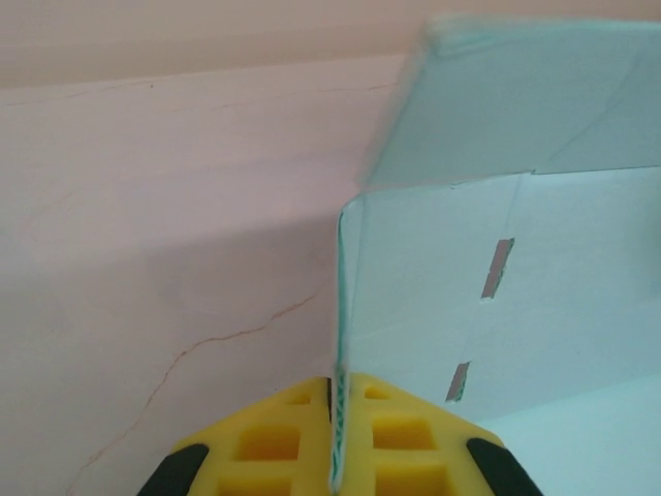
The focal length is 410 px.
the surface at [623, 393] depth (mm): 182
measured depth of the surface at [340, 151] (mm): 303
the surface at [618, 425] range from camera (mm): 171
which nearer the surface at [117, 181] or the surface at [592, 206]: surface at [592, 206]
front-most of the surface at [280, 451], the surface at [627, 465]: surface at [280, 451]
